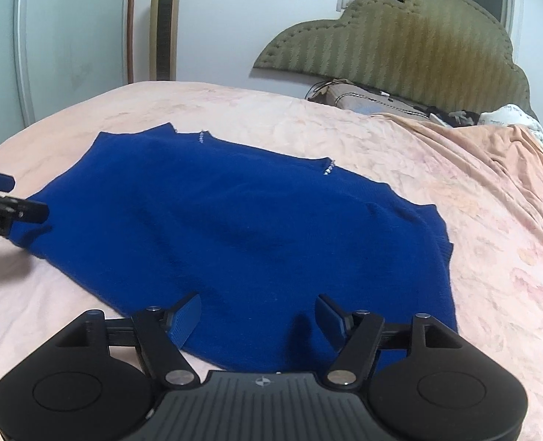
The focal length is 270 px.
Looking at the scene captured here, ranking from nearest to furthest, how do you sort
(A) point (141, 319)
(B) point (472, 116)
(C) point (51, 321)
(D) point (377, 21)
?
1. (A) point (141, 319)
2. (C) point (51, 321)
3. (B) point (472, 116)
4. (D) point (377, 21)

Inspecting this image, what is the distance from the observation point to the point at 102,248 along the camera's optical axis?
0.193 meters

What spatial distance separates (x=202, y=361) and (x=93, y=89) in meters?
1.435

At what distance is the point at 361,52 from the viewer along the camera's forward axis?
1.165 metres

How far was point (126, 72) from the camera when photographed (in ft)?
4.197

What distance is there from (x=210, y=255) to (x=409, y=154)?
0.431 metres

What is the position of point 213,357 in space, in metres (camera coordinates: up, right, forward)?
(-0.078, -0.033, 0.140)

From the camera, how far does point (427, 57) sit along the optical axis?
1113 mm

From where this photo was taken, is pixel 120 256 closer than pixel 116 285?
No

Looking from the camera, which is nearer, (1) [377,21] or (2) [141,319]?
(2) [141,319]

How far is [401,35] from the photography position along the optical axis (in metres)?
1.067

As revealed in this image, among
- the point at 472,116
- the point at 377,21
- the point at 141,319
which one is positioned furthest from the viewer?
the point at 377,21

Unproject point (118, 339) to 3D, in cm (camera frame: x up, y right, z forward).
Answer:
(-4.1, -5.3, 7.8)

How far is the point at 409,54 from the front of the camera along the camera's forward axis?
3.686ft

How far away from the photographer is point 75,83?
0.888 meters

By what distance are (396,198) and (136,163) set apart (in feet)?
0.998

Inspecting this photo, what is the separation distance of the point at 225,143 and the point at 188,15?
129.4cm

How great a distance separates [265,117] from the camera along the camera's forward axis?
496mm

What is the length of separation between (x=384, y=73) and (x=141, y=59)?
4.438ft

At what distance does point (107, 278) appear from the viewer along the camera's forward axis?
17.2 centimetres

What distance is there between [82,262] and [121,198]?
0.278ft

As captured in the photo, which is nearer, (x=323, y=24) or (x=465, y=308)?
(x=465, y=308)

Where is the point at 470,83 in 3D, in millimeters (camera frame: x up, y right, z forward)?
(818, 1173, 1142)
